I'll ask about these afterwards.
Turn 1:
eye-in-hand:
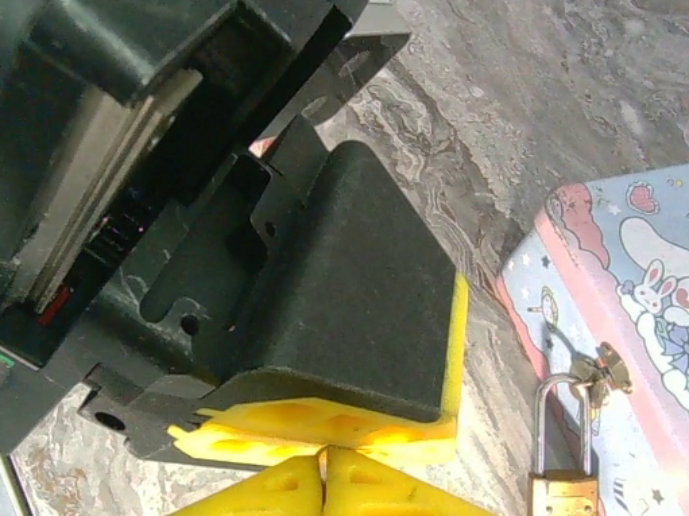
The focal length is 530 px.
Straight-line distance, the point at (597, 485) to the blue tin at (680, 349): 3.1 inches.
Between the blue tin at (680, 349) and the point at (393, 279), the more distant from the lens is the blue tin at (680, 349).
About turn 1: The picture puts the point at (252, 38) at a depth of 2.5 inches.
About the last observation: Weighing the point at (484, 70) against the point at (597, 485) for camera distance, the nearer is the point at (597, 485).
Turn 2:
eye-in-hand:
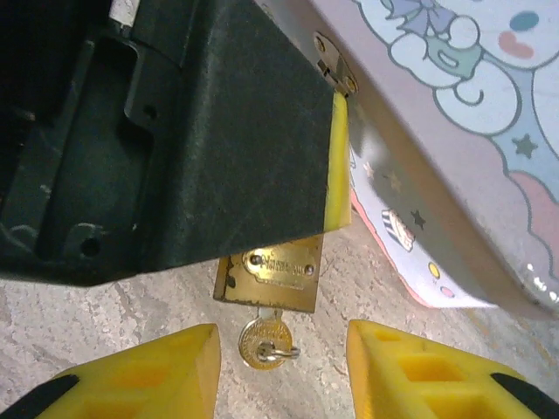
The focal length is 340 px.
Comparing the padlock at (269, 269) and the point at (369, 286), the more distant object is the point at (369, 286).
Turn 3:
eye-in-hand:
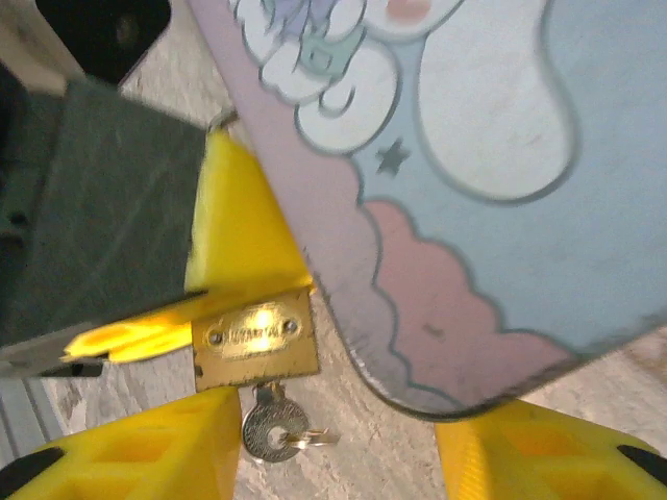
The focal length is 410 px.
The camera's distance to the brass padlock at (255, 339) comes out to 3.8 inches.
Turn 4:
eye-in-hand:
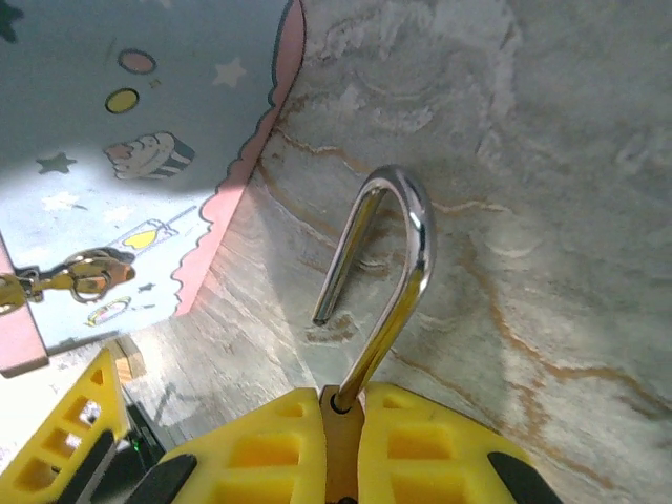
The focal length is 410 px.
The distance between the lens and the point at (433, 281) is 2.9 inches.
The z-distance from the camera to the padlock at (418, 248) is 2.5 inches.
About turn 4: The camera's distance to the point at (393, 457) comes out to 2.8 inches.
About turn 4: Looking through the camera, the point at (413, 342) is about 3.2 inches away.
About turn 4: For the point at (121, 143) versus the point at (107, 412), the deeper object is the point at (107, 412).
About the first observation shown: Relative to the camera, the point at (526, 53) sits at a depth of 16.7 inches.
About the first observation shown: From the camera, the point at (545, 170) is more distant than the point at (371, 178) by 10.3 inches.
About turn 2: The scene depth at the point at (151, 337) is 5.6 inches.
